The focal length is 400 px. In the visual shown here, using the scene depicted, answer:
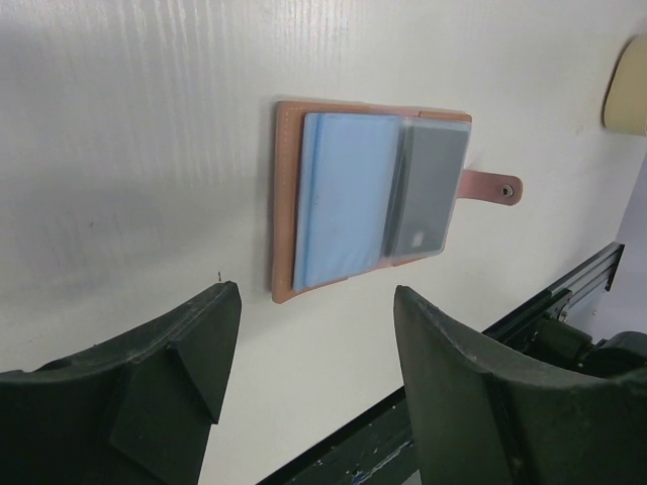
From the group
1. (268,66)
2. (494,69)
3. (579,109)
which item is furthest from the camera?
(579,109)

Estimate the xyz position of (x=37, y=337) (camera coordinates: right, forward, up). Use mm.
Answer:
(-112, 150, -35)

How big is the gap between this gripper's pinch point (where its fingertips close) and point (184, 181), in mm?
73

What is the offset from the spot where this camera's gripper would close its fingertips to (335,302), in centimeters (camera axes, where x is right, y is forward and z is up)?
(0.9, 10.6, -2.0)

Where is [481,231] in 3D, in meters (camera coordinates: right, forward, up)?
(0.136, 0.348, 0.013)

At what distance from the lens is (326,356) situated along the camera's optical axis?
0.269m

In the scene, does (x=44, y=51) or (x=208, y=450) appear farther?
(x=208, y=450)

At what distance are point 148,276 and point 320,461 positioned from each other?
8.85 inches

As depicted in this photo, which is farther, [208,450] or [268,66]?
[208,450]

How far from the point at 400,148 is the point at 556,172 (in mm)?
262

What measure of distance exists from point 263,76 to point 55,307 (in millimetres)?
126

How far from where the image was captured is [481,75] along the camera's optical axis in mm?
271

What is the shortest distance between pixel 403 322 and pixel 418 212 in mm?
148

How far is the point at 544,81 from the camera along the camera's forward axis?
328mm

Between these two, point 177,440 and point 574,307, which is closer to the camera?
point 177,440

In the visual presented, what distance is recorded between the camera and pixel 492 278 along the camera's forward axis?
1.302 feet

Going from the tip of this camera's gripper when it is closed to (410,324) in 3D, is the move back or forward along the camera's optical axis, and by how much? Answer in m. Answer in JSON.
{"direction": "back", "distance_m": 0.035}

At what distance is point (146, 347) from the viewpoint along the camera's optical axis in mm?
85

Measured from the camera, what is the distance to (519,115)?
321mm

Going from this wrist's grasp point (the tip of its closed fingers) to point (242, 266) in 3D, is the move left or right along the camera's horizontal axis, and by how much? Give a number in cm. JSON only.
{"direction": "left", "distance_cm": 3.9}

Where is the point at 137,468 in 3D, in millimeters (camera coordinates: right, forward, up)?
(-37, 76, -43)

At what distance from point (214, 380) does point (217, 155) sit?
9.7 centimetres

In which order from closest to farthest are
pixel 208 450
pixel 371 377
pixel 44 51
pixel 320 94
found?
pixel 44 51 < pixel 320 94 < pixel 208 450 < pixel 371 377

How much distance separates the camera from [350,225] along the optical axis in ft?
0.741

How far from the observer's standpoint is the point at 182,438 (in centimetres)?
9.4

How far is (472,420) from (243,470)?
236 millimetres

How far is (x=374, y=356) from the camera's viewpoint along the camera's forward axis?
30.7cm
